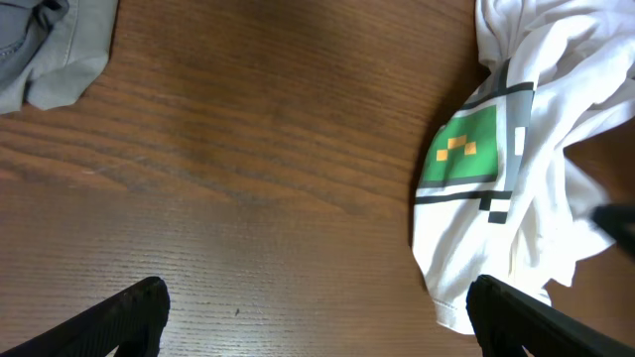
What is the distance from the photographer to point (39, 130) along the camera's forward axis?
20.4 cm

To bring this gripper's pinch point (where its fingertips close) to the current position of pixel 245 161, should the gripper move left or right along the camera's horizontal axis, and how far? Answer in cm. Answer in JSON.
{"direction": "left", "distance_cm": 5.6}

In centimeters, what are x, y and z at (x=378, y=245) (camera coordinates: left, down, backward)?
(-5.1, 5.7, -27.9)

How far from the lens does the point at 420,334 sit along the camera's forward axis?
11.52 inches

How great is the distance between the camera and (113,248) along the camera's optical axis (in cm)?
21.8

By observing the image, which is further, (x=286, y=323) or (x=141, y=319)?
(x=286, y=323)

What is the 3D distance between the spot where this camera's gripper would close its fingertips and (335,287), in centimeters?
18.2

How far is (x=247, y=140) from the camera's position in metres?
0.245

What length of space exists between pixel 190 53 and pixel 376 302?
0.249m

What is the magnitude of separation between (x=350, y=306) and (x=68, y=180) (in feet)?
0.746

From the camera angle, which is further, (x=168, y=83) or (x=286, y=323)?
(x=286, y=323)

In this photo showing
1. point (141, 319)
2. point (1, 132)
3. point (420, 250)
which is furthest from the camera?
point (420, 250)

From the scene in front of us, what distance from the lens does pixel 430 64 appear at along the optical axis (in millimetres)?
295

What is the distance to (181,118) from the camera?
231 mm

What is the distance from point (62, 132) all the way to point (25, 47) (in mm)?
54

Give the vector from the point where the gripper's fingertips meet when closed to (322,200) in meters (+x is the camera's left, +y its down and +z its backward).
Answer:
(-0.003, -0.016, -0.168)

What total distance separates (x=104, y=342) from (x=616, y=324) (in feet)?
1.692

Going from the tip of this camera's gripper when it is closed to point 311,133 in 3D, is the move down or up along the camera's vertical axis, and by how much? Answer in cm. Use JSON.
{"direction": "up", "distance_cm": 7.1}

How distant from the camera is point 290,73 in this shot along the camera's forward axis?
25.5 centimetres

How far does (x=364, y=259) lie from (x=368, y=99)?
0.137 m

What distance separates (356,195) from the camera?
27.3cm

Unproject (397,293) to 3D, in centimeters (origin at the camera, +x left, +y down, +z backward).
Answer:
(-6.9, 10.1, -28.5)

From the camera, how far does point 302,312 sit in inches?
10.19

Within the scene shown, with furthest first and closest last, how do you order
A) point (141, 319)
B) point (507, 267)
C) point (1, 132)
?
1. point (507, 267)
2. point (1, 132)
3. point (141, 319)

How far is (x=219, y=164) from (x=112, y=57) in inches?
3.96

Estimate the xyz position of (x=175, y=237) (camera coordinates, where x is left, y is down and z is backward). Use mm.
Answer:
(104, 42, -230)
